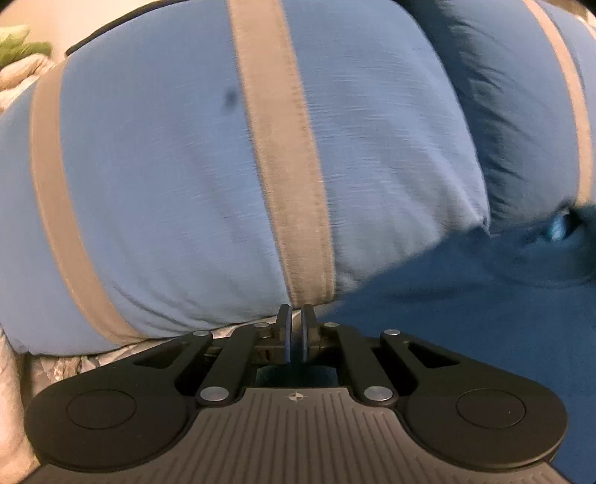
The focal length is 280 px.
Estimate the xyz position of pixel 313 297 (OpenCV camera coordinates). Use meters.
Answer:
(0.018, 0.048, 0.266)

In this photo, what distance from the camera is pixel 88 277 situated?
201mm

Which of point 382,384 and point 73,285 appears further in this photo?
point 73,285

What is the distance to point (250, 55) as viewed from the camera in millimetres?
177

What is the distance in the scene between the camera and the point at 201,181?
0.195 meters

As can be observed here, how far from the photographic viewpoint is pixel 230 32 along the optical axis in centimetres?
17.1

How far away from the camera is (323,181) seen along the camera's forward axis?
0.677 feet

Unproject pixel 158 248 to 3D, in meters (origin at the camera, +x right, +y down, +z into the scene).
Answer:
(-0.111, 0.000, 0.206)

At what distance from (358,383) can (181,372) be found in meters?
0.048

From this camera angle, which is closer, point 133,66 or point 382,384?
point 382,384

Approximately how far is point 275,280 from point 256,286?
0.060ft

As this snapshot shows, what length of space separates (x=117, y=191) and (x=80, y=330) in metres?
0.166

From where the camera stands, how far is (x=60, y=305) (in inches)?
7.97

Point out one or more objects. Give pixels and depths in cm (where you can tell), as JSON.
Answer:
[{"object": "dark blue shirt", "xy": [465, 316], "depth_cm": 17.1}, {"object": "pale label", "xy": [558, 225]}]

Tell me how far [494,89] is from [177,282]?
36.2cm

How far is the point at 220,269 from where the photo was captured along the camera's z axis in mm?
225

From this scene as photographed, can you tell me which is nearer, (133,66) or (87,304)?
(133,66)

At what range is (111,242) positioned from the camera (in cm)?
19.6
